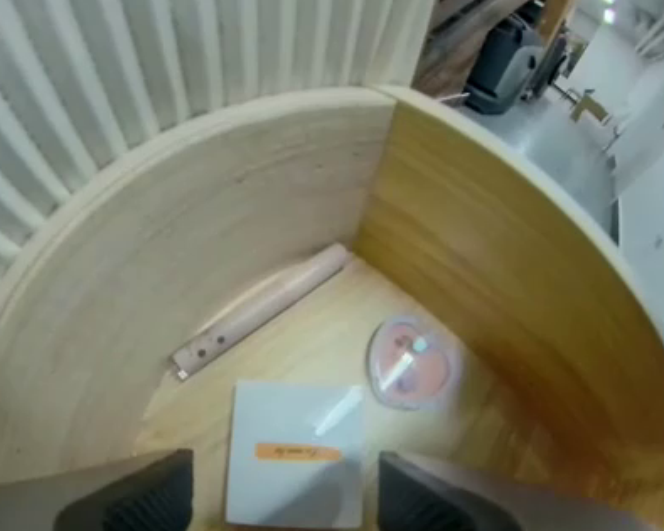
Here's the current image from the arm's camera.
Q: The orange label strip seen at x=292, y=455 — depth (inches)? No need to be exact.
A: 4 inches
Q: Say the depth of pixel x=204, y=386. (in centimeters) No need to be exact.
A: 12 centimeters
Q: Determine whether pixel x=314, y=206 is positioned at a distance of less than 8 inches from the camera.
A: yes
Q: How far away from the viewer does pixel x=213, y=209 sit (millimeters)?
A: 97 millimeters
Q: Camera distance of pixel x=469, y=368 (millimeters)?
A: 151 millimeters
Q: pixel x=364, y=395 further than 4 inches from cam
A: yes
